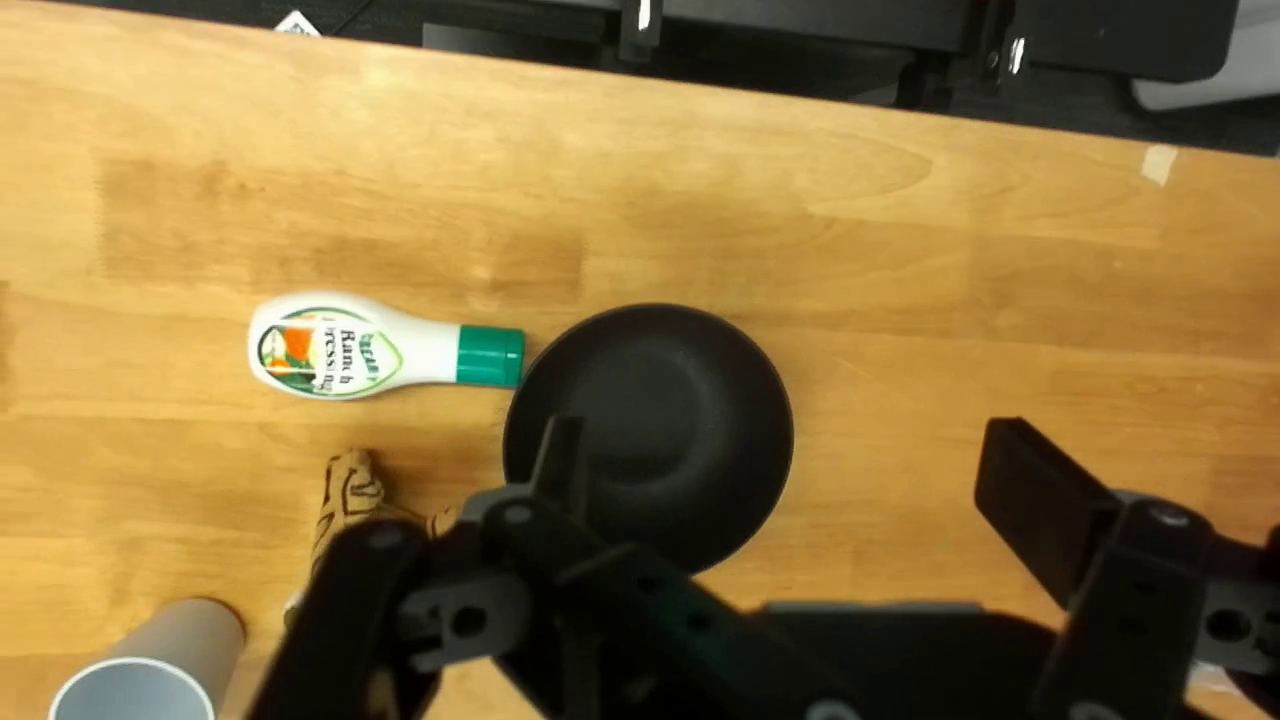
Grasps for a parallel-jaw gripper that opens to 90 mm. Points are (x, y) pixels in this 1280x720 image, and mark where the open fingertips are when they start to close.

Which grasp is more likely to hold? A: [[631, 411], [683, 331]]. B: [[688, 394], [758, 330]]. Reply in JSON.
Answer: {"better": "B", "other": "finger_hits_object"}

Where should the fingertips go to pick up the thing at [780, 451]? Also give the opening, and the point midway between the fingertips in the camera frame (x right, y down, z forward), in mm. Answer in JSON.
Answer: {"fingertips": [[691, 401], [772, 347]], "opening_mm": 60, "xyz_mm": [55, 7, 445]}

